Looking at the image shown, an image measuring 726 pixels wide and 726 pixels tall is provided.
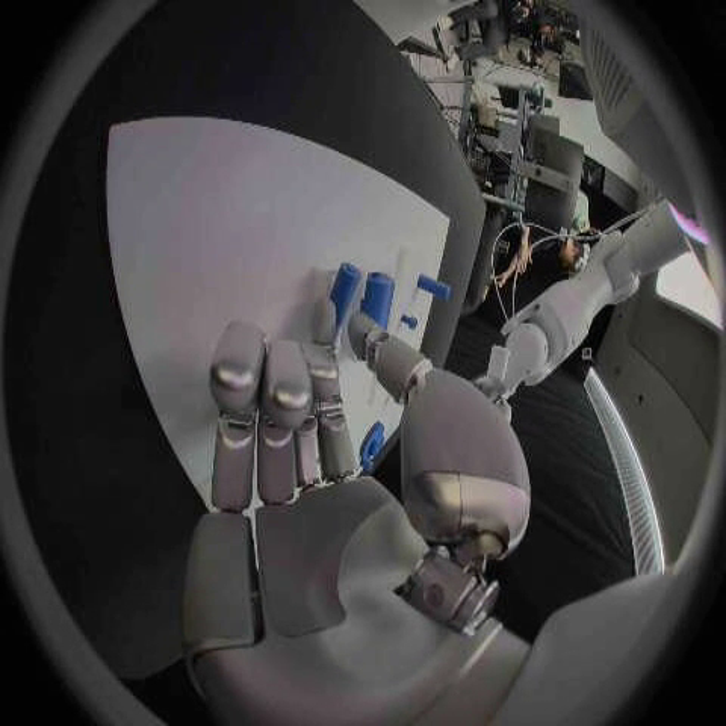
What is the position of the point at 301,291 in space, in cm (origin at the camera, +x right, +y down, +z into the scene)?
(-3.7, -3.8, 12.8)

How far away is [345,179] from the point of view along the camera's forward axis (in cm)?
11.8

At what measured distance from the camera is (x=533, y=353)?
26.1 cm

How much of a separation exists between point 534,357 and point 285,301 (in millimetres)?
365

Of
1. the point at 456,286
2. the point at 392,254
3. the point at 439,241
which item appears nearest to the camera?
the point at 392,254

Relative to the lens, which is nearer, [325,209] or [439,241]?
[325,209]

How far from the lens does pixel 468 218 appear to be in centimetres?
37.2

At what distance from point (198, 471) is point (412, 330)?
29.7cm

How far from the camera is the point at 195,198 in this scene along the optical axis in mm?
62

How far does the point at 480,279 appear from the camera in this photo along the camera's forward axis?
3.905 ft

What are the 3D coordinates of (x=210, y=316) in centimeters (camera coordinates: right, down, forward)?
(-7.6, -1.9, 8.8)

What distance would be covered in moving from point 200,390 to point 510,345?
413mm

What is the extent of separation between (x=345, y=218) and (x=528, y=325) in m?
0.332

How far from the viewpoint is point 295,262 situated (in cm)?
11.7

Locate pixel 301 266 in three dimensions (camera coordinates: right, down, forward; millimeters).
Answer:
(-36, -49, 121)

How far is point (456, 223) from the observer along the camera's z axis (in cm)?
32.0

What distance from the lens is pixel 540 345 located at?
0.824 ft

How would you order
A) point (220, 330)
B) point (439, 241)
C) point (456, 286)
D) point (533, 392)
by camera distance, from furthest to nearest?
1. point (533, 392)
2. point (456, 286)
3. point (439, 241)
4. point (220, 330)

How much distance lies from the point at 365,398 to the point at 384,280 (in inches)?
5.72

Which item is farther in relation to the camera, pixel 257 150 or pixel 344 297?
pixel 344 297

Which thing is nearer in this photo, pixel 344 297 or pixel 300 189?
pixel 300 189

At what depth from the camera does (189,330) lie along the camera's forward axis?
8.1cm

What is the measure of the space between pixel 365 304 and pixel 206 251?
0.376ft
